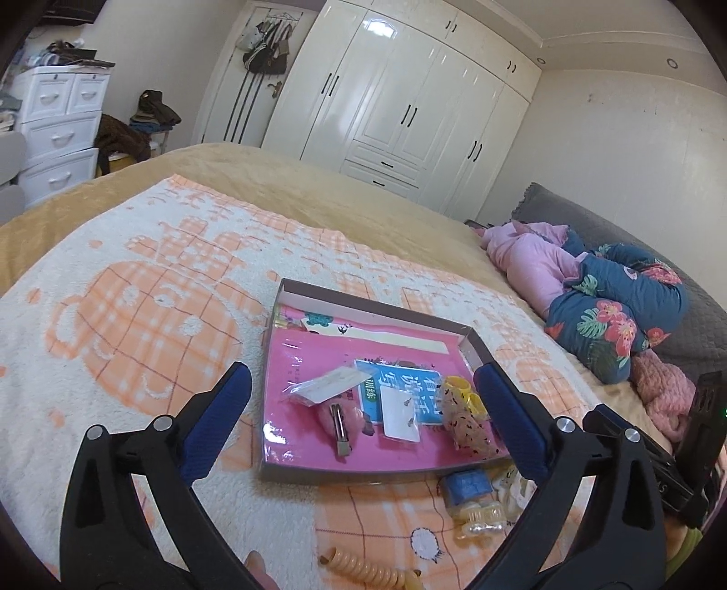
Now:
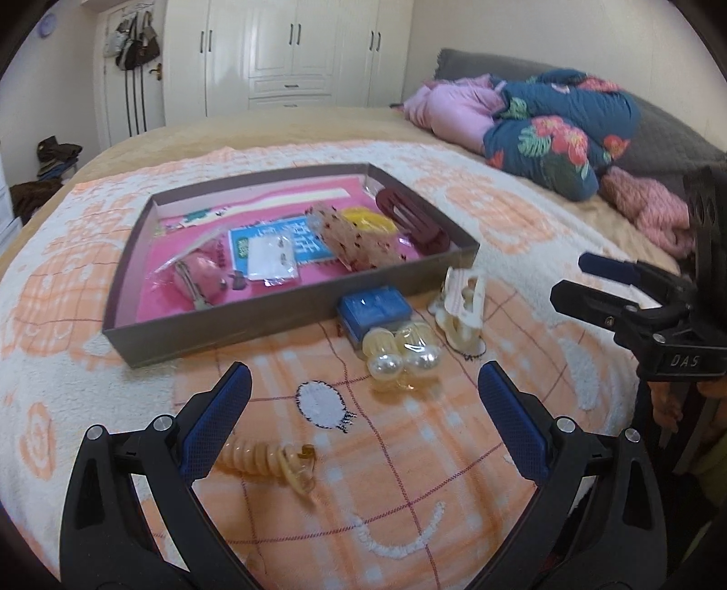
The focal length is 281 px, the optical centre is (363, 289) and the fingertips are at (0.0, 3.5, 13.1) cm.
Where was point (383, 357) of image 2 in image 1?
[476, 524]
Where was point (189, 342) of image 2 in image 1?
[331, 480]
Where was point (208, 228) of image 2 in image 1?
[333, 346]
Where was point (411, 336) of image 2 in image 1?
[492, 512]
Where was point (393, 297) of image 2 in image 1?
[483, 479]
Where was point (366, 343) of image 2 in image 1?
[466, 512]
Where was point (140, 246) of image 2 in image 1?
[271, 341]
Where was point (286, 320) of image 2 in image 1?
[407, 478]
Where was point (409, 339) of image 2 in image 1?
[492, 516]
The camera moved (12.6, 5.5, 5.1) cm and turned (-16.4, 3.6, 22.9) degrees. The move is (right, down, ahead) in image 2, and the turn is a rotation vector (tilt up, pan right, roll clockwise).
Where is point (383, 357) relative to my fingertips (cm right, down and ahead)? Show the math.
Same point in image 1: (476, 524)
Lens distortion: too large to triangulate
Depth by eye ≈ 14.7 cm
Right of the camera ≈ 1.1 cm
Down from the camera ≈ 3.7 cm
Offset = (right, down, depth) - fingertips = (1.1, 3.7, 14.7) - (0.0, 3.5, 13.1) = (1.1, 0.2, 1.6) cm
If I closed now, would that point be between the fingertips? no
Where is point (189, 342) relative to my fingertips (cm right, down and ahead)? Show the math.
Same point in image 1: (331, 480)
Lens distortion: too large to triangulate
Depth by eye ≈ 15.1 cm
Right of the camera ≈ -11.0 cm
Down from the camera ≈ 3.4 cm
Offset = (right, down, depth) - fingertips = (-11.0, 3.4, 15.1) - (0.0, 3.5, 13.1) = (-11.0, -0.1, 2.0) cm
If I closed now, would that point be between the fingertips? no
